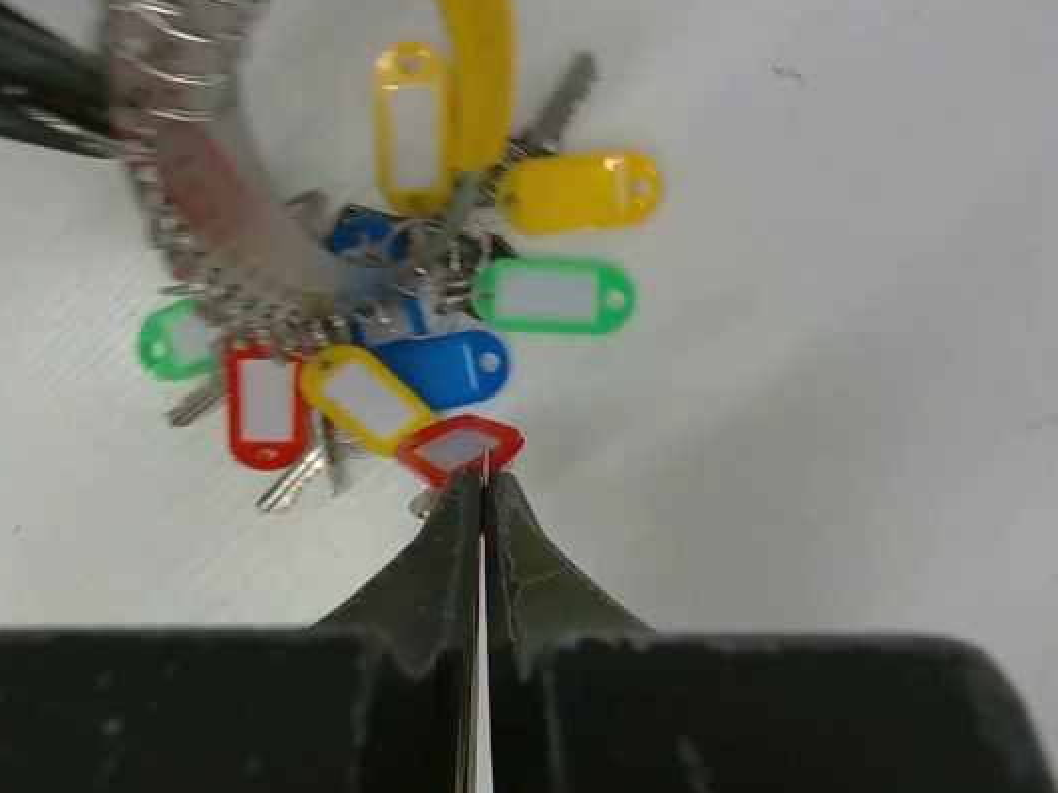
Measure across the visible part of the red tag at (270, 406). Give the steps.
Real size ≈ 2.1 cm
Opposite edges: (229, 409), (304, 405)
Apparent size = √((304 - 229)² + (409 - 405)²) = 75 px
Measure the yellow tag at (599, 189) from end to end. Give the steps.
Real size ≈ 4.9 cm
Opposite edges: (495, 200), (660, 184)
Apparent size = √((660 - 495)² + (200 - 184)²) = 166 px
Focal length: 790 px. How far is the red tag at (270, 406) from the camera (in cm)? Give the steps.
Distance from the camera = focal length · real size / apparent size = 790 · 2.1 / 75 = 22.1 cm
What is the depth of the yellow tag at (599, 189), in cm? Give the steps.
Distance from the camera = focal length · real size / apparent size = 790 · 4.9 / 166 = 23.3 cm
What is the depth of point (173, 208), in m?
0.145
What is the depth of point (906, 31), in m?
0.232
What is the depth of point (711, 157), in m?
0.235
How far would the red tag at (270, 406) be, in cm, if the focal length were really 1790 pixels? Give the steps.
Distance from the camera = focal length · real size / apparent size = 1790 · 2.1 / 75 = 50.1 cm
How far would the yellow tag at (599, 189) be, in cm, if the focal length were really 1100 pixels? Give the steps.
Distance from the camera = focal length · real size / apparent size = 1100 · 4.9 / 166 = 32.5 cm
